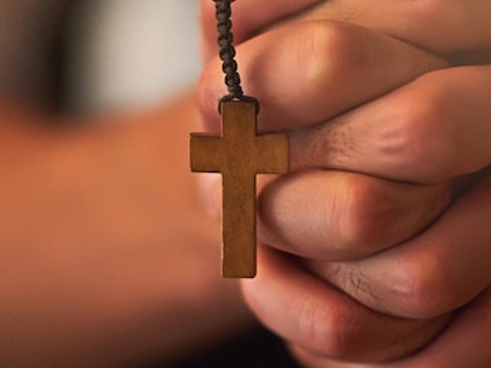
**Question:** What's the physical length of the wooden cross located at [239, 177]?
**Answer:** About 3.9 cm.

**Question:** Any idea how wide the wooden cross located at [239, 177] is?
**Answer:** About 2.1 cm.

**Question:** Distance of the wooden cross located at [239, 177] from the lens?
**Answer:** About 32.6 cm.

